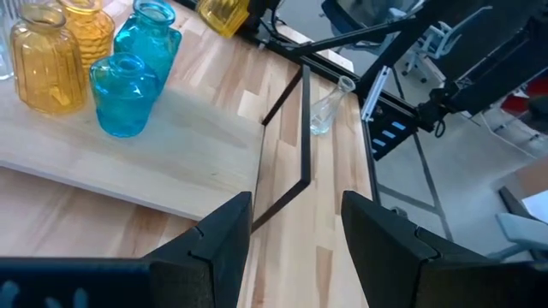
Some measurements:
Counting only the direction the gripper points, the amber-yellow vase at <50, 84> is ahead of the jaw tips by 8.2 inches.
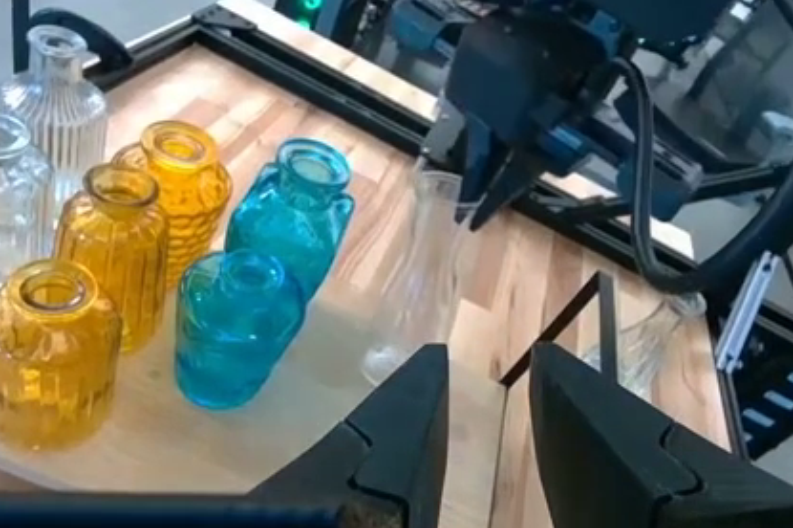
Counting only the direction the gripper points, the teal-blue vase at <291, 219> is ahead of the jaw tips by 10.3 inches.
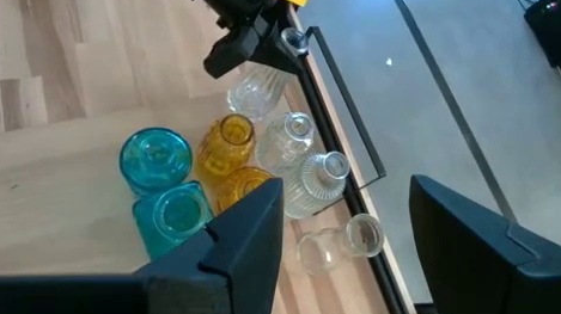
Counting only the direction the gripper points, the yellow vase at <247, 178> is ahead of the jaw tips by 10.3 inches.
